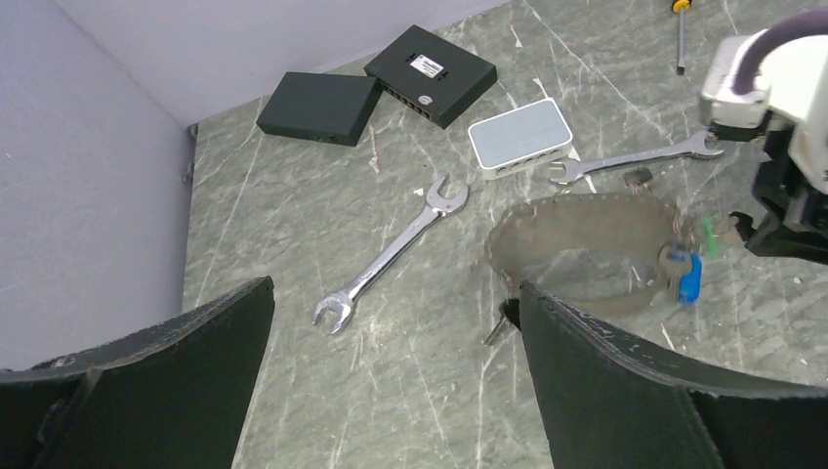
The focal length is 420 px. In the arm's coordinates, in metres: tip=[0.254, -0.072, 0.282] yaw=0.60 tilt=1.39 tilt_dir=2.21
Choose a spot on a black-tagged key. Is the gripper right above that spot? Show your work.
Black-tagged key: at (503, 320)
Spot straight below the gripper: (479, 397)
Offset right in the image ≈ 0.027 m
Offset up in the image ≈ 0.068 m
Image right, in the arm's axes = (cos(yaw), sin(yaw)) = (cos(0.60), sin(0.60)) = (0.825, 0.565)
Image up, in the arm's axes = (-sin(yaw), cos(yaw)) = (-0.565, 0.825)
Move = offset right × image right + offset up × image up = 0.027 × (0.825, 0.565) + 0.068 × (-0.565, 0.825) = (-0.016, 0.071) m
Goal = tip + move = (0.254, -0.072) + (-0.016, 0.071) = (0.238, -0.001) m
Length of the move = √((-0.016)² + 0.071²) = 0.073 m
Lined up (within 0.02 m)? 0.073 ≥ 0.02, so no
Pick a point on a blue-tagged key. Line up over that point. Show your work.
Blue-tagged key: at (689, 277)
Spot straight below the gripper: (479, 397)
Offset right in the image ≈ 0.181 m
Offset up in the image ≈ 0.079 m
Image right, in the arm's axes = (cos(yaw), sin(yaw)) = (cos(0.60), sin(0.60)) = (0.825, 0.565)
Image up, in the arm's axes = (-sin(yaw), cos(yaw)) = (-0.565, 0.825)
Move = offset right × image right + offset up × image up = 0.181 × (0.825, 0.565) + 0.079 × (-0.565, 0.825) = (0.105, 0.167) m
Goal = tip + move = (0.254, -0.072) + (0.105, 0.167) = (0.359, 0.095) m
Length of the move = √(0.105² + 0.167²) = 0.197 m
Lined up before the move (within 0.02 m)? 0.197 ≥ 0.02, so no
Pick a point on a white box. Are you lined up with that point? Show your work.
White box: at (517, 132)
Spot straight below the gripper: (479, 397)
Offset right in the image ≈ 0.063 m
Offset up in the image ≈ 0.275 m
Image right, in the arm's axes = (cos(yaw), sin(yaw)) = (cos(0.60), sin(0.60)) = (0.825, 0.565)
Image up, in the arm's axes = (-sin(yaw), cos(yaw)) = (-0.565, 0.825)
Move = offset right × image right + offset up × image up = 0.063 × (0.825, 0.565) + 0.275 × (-0.565, 0.825) = (-0.103, 0.262) m
Goal = tip + move = (0.254, -0.072) + (-0.103, 0.262) = (0.151, 0.190) m
Length of the move = √((-0.103)² + 0.262²) = 0.282 m
Lined up (within 0.02 m)? 0.282 ≥ 0.02, so no
